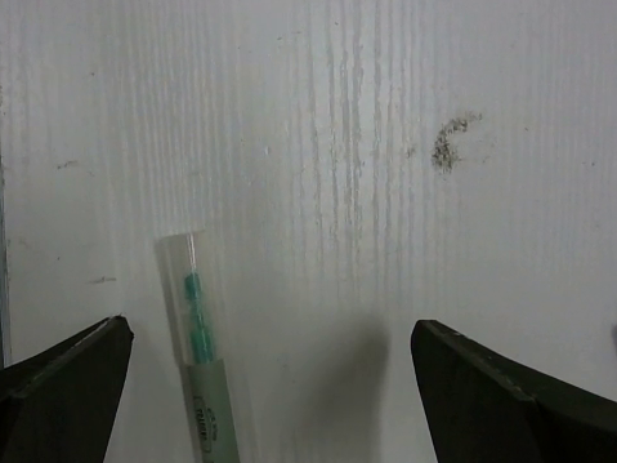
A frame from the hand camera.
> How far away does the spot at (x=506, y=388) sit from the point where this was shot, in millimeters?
91
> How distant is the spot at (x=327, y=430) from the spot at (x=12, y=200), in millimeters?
119
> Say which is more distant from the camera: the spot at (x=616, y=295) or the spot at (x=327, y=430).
spot at (x=616, y=295)
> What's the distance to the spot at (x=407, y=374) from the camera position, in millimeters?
167
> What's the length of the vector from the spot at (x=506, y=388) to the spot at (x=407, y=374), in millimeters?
79
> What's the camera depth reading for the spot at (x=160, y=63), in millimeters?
150
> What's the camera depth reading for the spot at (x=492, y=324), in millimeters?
174
